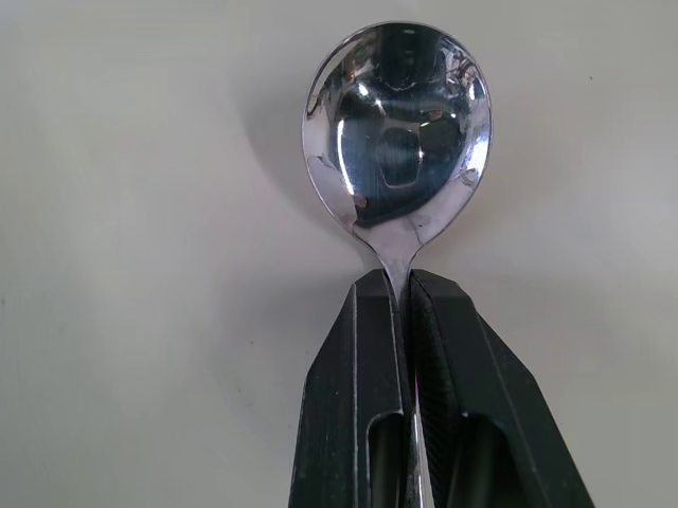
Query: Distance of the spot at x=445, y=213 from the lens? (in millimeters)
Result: 98 millimeters
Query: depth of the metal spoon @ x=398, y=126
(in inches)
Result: 3.8 inches
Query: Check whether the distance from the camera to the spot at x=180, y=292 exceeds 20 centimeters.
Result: No
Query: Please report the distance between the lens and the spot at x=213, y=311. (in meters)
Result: 0.108 meters
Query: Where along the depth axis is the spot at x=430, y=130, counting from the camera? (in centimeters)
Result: 9.7 centimeters
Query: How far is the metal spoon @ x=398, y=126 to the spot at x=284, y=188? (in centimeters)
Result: 3.6 centimeters
